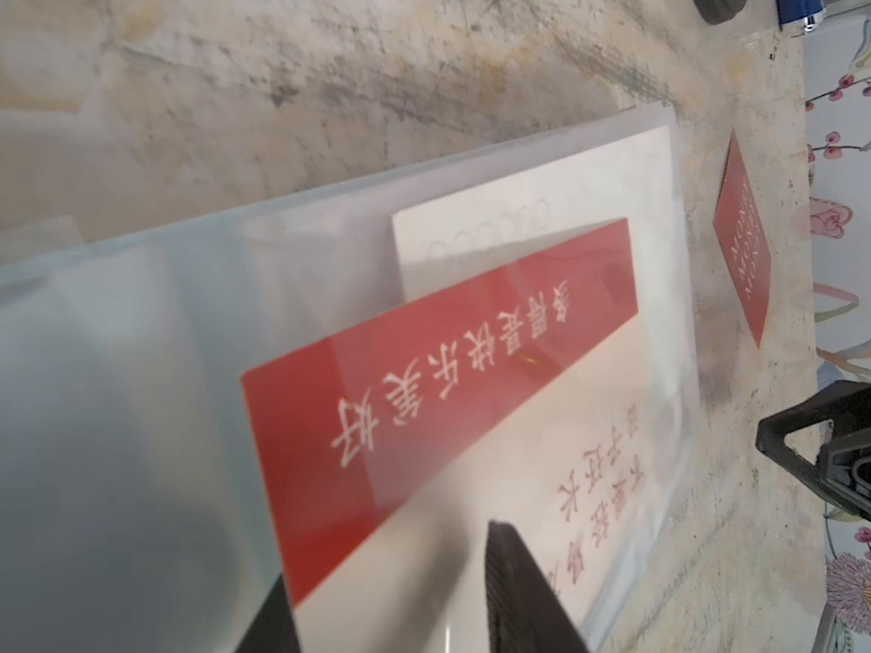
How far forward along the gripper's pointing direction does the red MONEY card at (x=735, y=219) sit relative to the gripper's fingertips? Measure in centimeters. 28.7
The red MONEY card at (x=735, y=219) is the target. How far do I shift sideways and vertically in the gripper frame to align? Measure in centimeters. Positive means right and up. [23.7, -5.0]
